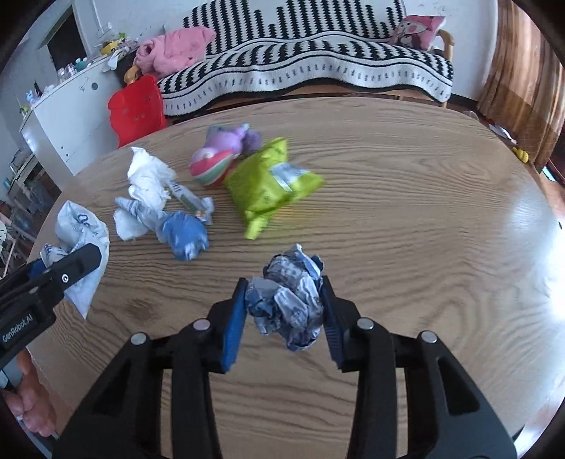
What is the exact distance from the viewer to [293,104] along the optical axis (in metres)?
0.335

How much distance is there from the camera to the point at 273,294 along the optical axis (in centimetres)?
10.3

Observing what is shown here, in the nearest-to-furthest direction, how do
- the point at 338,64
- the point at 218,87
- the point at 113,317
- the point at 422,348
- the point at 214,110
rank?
the point at 422,348, the point at 113,317, the point at 338,64, the point at 218,87, the point at 214,110

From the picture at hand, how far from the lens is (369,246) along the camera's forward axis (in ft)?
0.552

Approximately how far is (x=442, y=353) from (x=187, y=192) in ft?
0.826

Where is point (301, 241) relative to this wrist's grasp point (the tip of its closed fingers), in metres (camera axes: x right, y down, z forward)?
(0.013, -0.028, 0.052)

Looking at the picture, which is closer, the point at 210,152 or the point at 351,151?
the point at 210,152

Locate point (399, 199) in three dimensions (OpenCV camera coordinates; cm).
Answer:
(11.3, -3.1, 18.9)

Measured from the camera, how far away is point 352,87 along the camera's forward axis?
71.3cm

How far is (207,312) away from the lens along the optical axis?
6.15 inches

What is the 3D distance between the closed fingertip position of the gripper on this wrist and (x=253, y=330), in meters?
0.044

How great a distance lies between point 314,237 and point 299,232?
0.014 meters

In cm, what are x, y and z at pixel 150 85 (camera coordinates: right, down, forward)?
(-62.2, -67.8, 69.3)

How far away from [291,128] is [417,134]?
0.189 meters

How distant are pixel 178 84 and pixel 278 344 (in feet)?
3.556

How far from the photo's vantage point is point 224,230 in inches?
7.89

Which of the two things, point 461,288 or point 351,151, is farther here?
point 351,151

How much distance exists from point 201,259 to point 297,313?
0.404 ft

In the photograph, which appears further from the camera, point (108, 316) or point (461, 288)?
point (108, 316)

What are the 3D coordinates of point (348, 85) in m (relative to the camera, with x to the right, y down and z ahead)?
(0.264, -0.594, 0.706)

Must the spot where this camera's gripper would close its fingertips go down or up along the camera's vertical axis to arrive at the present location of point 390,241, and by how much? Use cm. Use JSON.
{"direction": "up", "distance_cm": 2.8}

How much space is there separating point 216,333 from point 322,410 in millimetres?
98

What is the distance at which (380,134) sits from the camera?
0.835 ft

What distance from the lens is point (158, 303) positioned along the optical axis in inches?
6.49

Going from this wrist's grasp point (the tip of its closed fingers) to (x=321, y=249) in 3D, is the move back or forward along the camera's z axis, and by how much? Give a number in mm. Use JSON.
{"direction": "forward", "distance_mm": 44}

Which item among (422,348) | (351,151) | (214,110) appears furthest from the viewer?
(214,110)

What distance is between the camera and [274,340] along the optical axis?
0.138m
